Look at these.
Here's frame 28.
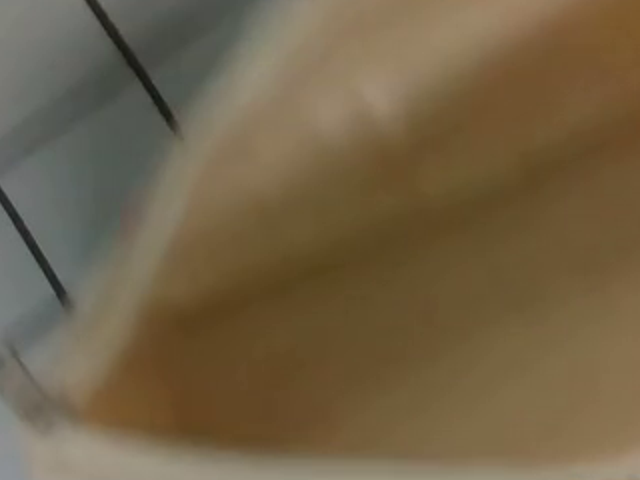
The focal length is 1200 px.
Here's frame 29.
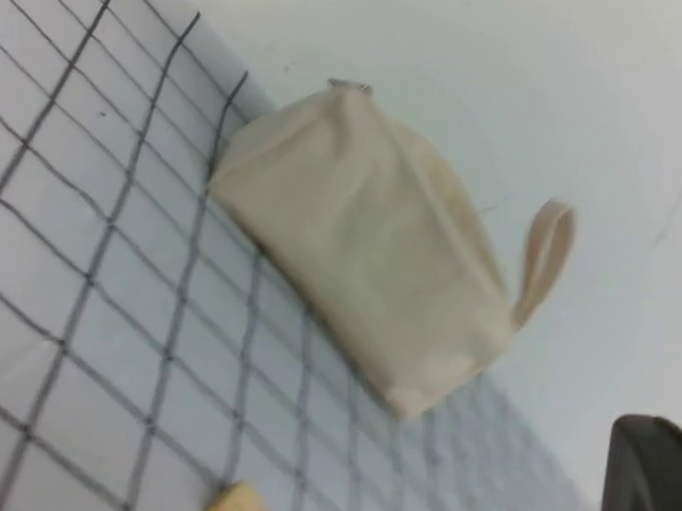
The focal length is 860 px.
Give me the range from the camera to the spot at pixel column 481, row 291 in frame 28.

Looks like 27.9 cm.

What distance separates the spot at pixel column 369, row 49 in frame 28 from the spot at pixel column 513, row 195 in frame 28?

Roughly 4.8 cm in a straight line.

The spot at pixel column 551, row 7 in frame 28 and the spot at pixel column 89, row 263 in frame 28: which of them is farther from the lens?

The spot at pixel column 89, row 263 in frame 28 is the more distant one.

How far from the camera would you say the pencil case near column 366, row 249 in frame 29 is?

Looks like 48.6 cm.

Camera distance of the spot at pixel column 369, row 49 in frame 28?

Approximately 27.5 cm.

